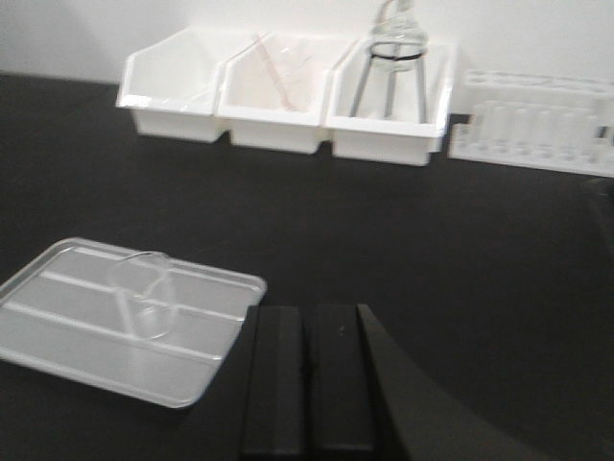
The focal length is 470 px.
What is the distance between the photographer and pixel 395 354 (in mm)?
95

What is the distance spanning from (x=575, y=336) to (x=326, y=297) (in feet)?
0.698

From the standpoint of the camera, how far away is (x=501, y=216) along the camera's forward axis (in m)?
0.556

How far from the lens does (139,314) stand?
16.62 inches

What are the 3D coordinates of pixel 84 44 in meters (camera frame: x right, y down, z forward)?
(-0.441, -0.341, 0.957)

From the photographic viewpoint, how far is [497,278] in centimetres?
46.6

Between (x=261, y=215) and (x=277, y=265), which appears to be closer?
(x=277, y=265)

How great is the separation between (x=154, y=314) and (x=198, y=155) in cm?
33.0

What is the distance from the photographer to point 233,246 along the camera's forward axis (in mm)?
512

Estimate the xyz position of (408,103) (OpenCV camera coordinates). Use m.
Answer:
(0.170, -0.187, 0.794)

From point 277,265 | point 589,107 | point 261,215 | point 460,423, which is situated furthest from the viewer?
point 589,107

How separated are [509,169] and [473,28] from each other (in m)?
0.248

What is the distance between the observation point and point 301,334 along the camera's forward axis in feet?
0.334

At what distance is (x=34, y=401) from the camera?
35.6cm

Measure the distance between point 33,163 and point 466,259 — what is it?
1.965 ft

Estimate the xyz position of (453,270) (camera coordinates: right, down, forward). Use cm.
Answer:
(14.7, 5.5, 47.7)

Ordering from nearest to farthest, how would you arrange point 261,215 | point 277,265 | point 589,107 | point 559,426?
point 559,426 < point 277,265 < point 261,215 < point 589,107

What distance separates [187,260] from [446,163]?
0.385 m

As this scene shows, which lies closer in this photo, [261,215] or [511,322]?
[511,322]

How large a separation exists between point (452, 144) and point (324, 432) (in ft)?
2.228

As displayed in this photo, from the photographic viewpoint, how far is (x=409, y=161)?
0.663 metres

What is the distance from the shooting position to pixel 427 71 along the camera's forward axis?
2.504 ft

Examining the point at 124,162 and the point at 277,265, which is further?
the point at 124,162
